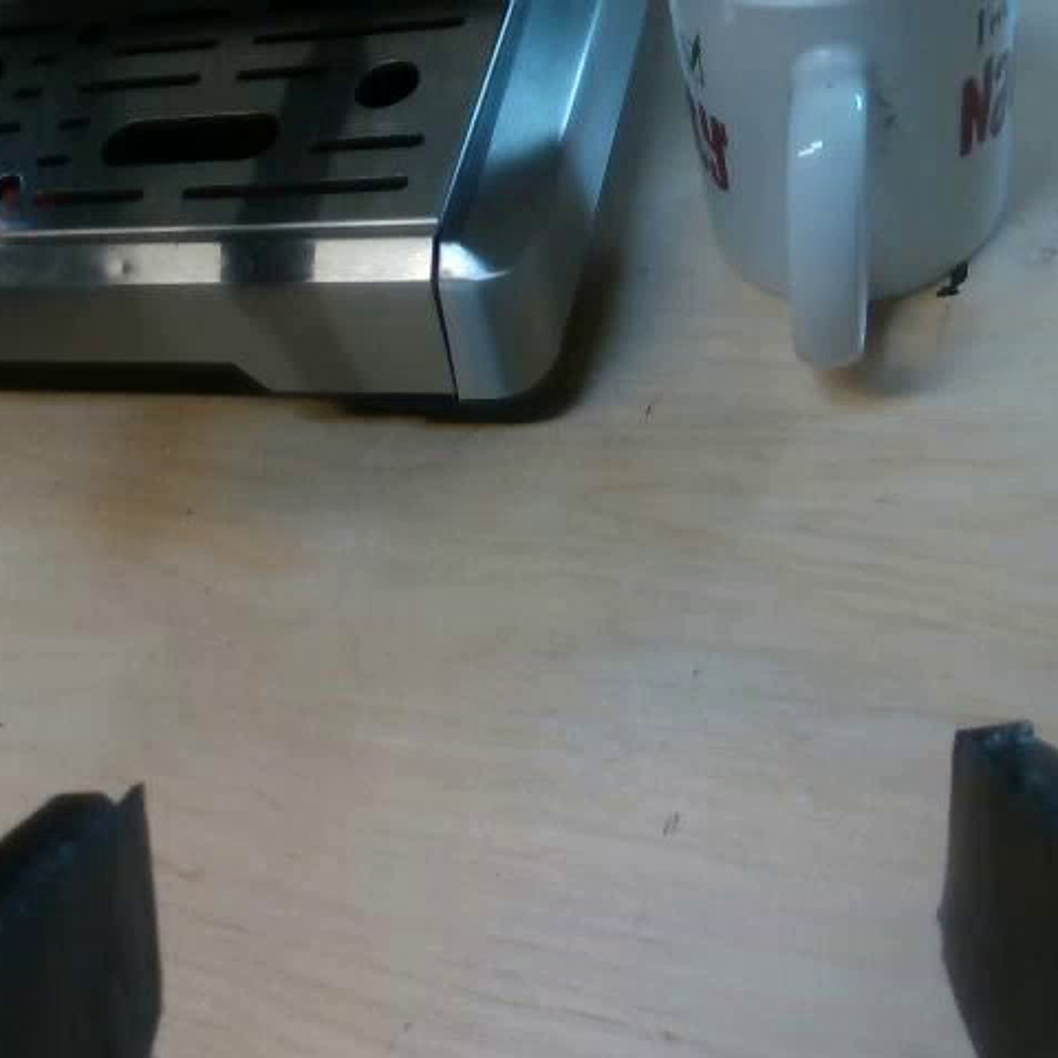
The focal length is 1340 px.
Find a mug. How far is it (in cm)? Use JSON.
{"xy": [926, 186], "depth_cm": 32.8}
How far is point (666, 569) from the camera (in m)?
0.33
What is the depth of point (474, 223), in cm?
33.5
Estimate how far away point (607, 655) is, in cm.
32.3
